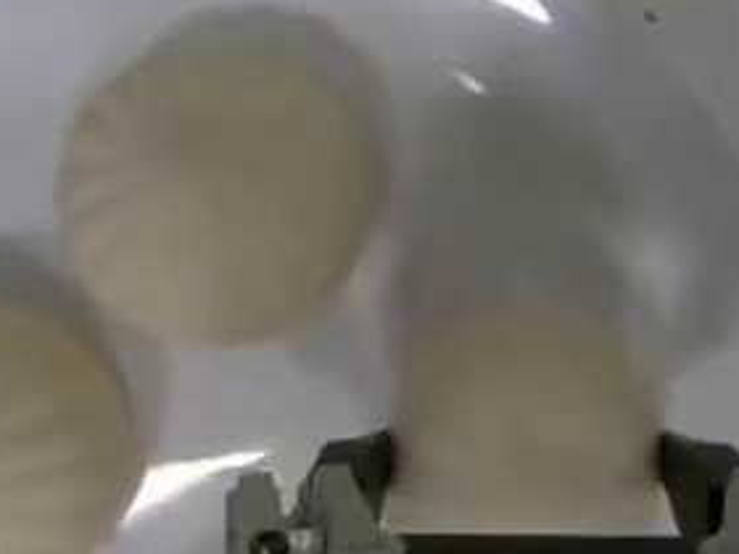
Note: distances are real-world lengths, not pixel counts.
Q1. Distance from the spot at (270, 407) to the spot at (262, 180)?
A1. My estimate is 7.0 centimeters.

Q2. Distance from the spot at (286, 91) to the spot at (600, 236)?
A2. My estimate is 10.7 centimeters.

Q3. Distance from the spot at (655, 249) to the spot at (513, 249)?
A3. My estimate is 4.7 centimeters.

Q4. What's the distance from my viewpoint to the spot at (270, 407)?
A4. Maybe 27.5 centimeters.

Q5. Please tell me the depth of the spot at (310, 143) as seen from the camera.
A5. Around 26.2 centimeters.

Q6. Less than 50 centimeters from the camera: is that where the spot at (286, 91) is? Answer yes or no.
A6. Yes.

